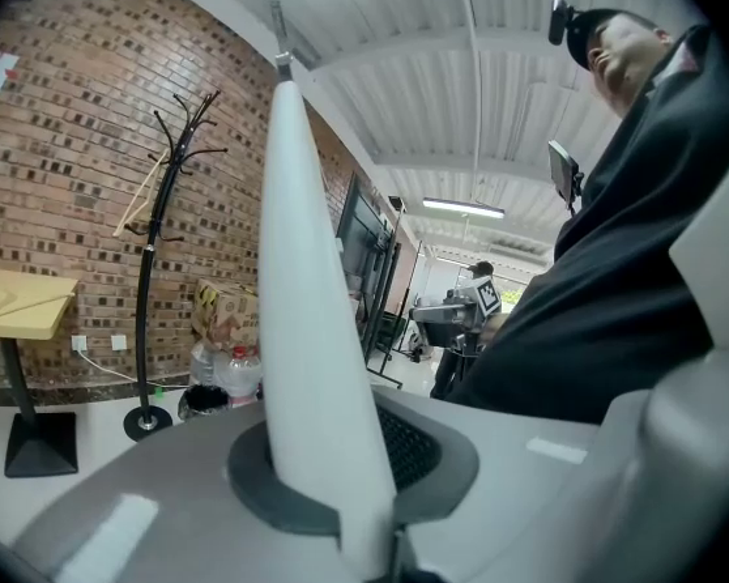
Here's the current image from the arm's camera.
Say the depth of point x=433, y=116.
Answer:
roughly 1682 mm
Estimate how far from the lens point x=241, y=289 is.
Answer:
roughly 1101 mm
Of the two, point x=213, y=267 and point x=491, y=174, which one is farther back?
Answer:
point x=491, y=174
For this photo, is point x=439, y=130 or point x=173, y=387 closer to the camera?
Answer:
point x=173, y=387
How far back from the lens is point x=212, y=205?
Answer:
roughly 955 mm
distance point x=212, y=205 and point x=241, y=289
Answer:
roughly 568 mm
